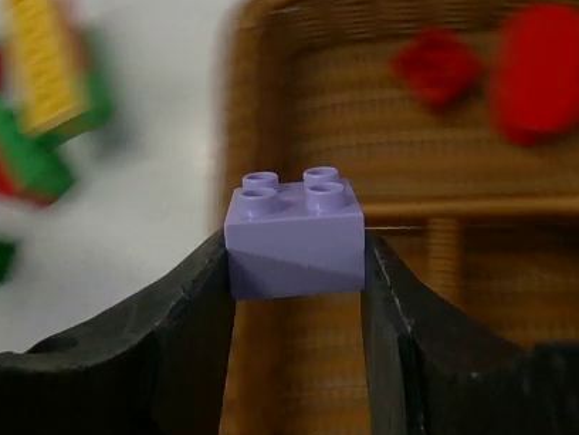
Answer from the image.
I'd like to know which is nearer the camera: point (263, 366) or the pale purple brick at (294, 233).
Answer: The pale purple brick at (294, 233) is in front.
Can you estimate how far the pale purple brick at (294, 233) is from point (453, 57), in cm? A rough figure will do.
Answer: About 19 cm, straight-line.
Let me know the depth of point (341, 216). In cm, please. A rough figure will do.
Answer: Depth: 12 cm.
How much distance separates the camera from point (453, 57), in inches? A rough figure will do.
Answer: Close to 11 in.
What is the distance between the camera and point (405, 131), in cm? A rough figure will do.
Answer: 30 cm from the camera.
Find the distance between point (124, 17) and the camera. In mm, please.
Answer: 380 mm from the camera.
